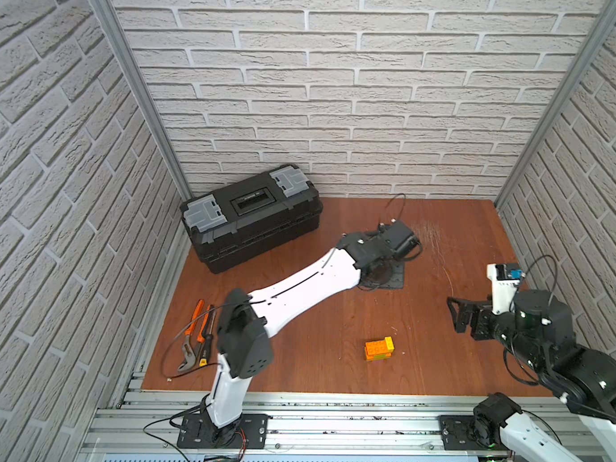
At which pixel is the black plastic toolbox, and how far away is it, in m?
(278, 208), 0.980 m
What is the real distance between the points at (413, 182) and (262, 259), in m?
0.62
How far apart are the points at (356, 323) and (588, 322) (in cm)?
60.5
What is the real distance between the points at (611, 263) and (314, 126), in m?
0.87
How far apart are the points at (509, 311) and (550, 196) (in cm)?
59.3
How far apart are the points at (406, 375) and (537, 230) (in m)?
0.64
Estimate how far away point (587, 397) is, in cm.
42.4
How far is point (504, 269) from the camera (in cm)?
56.6
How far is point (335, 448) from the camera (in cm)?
74.4
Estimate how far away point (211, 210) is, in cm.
95.8
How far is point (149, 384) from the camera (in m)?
0.82
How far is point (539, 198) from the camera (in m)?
1.04
